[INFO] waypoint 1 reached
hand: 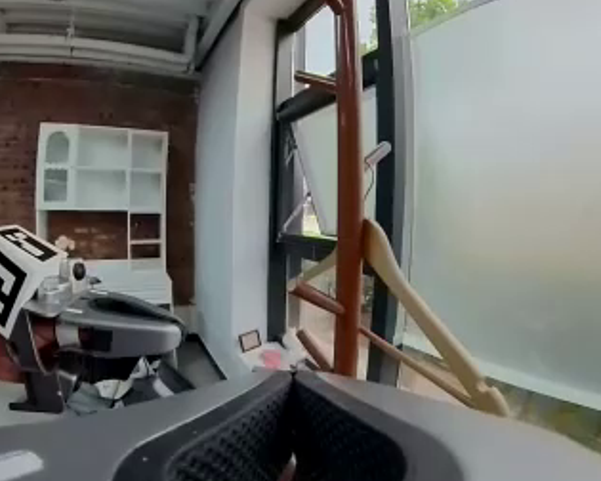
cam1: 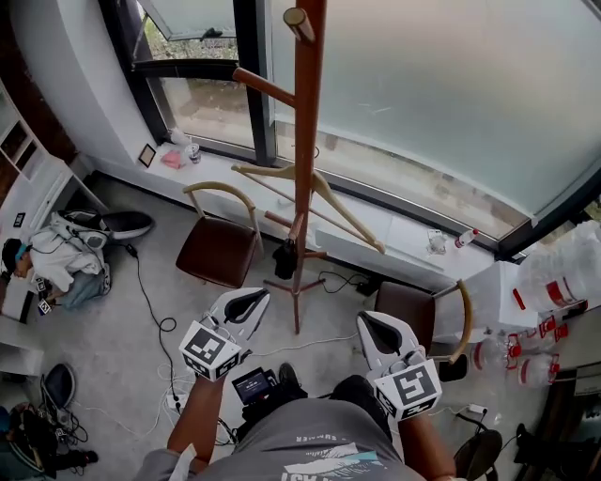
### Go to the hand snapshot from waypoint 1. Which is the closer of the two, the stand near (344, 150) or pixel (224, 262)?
the stand near (344, 150)

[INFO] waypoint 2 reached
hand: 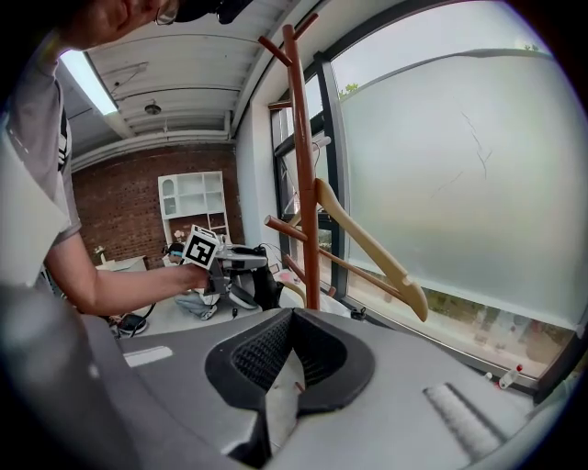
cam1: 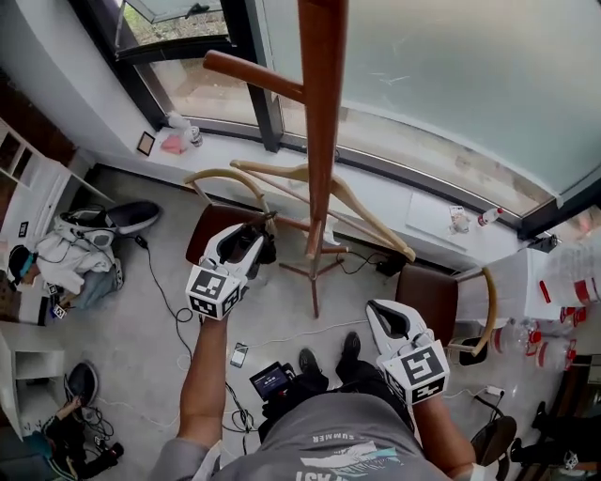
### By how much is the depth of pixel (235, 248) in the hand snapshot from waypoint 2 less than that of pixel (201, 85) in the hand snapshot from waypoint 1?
2.10 meters

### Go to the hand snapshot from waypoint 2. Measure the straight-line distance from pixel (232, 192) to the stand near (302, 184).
2.55 meters

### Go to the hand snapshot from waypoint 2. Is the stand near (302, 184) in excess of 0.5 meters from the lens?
no

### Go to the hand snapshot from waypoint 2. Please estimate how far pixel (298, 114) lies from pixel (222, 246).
0.33 meters

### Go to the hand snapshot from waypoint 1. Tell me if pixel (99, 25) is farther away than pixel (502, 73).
yes

